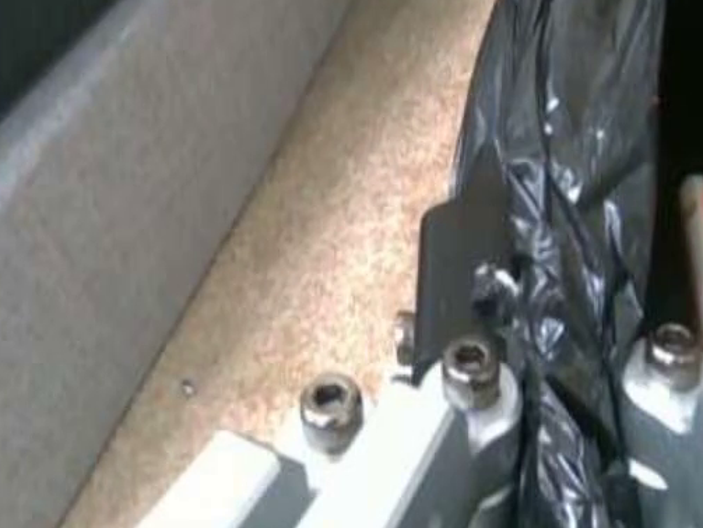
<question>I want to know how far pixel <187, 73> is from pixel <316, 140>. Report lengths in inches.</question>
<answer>5.4 in</answer>
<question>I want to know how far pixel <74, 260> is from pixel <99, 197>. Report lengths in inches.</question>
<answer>1.3 in</answer>
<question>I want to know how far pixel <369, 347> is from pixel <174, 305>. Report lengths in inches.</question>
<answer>6.6 in</answer>
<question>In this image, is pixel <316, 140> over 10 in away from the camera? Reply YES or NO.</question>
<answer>YES</answer>
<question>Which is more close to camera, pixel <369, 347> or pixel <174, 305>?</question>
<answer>pixel <369, 347></answer>
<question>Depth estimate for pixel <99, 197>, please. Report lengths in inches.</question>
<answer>18.1 in</answer>
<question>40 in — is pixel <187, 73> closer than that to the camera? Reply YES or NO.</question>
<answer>YES</answer>
